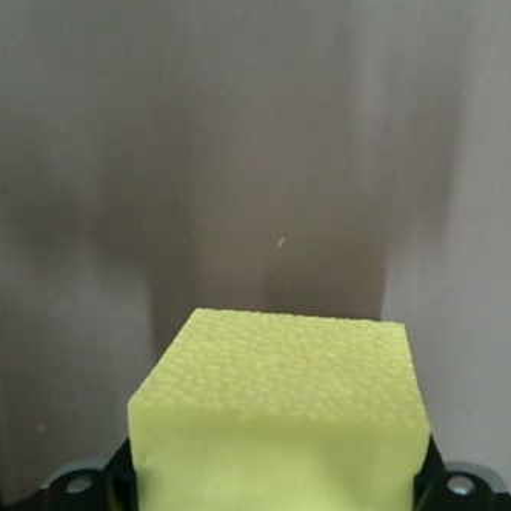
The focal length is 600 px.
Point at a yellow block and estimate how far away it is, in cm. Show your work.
Pixel: (279, 427)
Opposite edges: (133, 448), (425, 448)
Span in the image = 425 - 133 = 292 px
True span ≈ 5.8 cm
Depth = focal length * true span / span in the image = 600 * 5.8 / 292 = 11.9 cm
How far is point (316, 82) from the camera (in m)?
0.170
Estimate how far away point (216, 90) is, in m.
0.168
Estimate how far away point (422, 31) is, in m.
0.168
